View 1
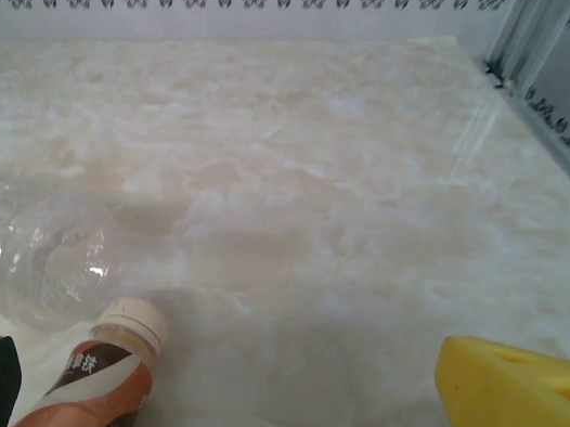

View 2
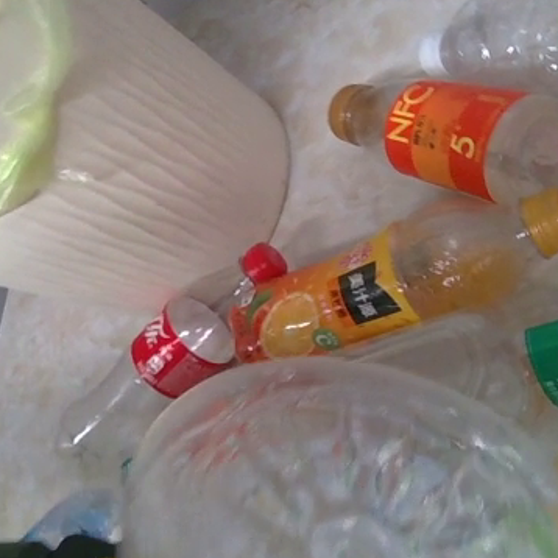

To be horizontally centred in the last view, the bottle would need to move left.
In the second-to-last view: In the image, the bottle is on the left.
